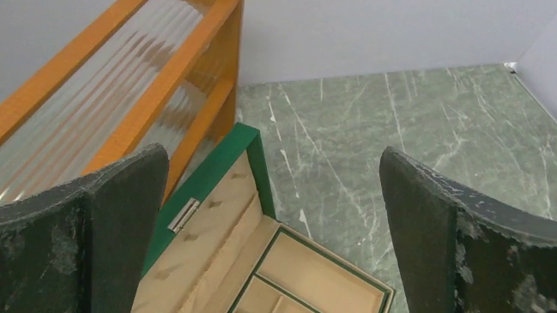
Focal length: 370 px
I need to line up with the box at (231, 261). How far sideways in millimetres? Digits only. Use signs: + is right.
-61
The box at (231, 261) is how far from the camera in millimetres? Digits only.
439
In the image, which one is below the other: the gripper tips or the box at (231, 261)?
the box at (231, 261)
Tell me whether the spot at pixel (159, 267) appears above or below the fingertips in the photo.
below
